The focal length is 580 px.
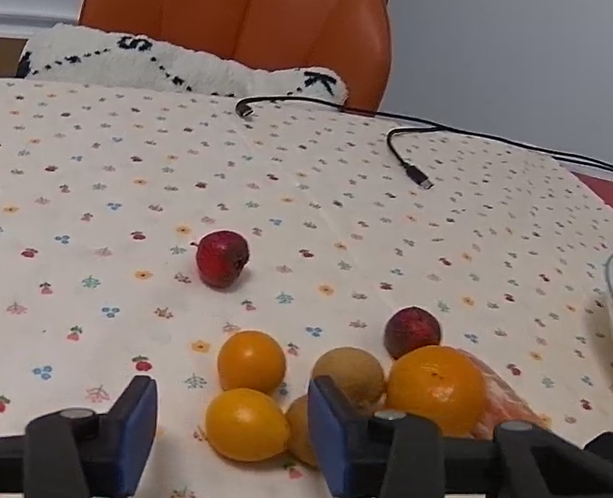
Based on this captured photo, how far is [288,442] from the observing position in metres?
0.183

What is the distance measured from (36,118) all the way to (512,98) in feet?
3.996

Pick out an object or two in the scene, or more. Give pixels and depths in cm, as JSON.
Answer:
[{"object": "small orange", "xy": [246, 423], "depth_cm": 17.7}]

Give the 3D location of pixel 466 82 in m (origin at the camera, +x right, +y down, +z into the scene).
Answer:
(0.434, -0.441, 1.465)

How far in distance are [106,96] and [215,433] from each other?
1.073 feet

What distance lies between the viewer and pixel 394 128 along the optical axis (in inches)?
21.55

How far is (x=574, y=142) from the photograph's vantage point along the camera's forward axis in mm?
1161

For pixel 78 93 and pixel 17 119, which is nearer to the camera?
pixel 17 119

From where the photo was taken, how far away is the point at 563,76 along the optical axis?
3.871 feet

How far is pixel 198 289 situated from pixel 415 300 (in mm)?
115

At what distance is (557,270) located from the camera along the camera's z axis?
0.392 m

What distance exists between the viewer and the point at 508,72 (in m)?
1.331

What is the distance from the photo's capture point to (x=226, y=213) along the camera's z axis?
320 mm

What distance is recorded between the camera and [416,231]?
1.221 ft

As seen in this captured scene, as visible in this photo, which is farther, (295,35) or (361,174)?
(295,35)

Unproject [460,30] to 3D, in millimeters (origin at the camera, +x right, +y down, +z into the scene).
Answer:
(434, -595, 1480)

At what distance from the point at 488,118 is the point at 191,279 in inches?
51.15

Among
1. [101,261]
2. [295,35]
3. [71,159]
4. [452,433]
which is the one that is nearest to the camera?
[452,433]
